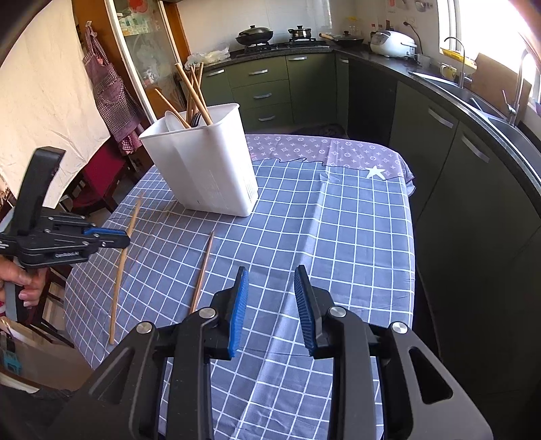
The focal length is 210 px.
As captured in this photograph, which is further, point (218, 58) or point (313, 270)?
point (218, 58)

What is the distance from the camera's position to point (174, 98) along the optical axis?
1296 mm

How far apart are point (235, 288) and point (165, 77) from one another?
1705mm

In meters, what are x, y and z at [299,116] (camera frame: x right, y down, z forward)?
(0.268, -0.947, 1.662)

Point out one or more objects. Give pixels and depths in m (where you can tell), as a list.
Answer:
- caddy (203, 162): 0.237 m
- tablecloth (338, 237): 0.267 m
- sink (490, 112)

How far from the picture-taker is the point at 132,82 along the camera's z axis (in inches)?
31.06

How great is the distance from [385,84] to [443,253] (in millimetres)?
805

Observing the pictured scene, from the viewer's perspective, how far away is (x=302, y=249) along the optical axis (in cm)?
26.4

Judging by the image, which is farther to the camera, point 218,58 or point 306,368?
point 218,58

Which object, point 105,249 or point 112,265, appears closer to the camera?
point 112,265

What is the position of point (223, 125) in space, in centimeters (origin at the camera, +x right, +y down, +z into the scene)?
(-4.7, -10.2, 19.7)

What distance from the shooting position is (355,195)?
0.306m

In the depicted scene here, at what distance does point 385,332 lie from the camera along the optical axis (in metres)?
0.064

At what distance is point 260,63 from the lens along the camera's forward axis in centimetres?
124.7

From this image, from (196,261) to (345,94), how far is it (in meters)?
1.593

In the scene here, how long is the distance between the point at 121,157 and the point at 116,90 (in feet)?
1.868

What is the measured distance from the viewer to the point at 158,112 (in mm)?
1101

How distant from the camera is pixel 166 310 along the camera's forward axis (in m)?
0.240
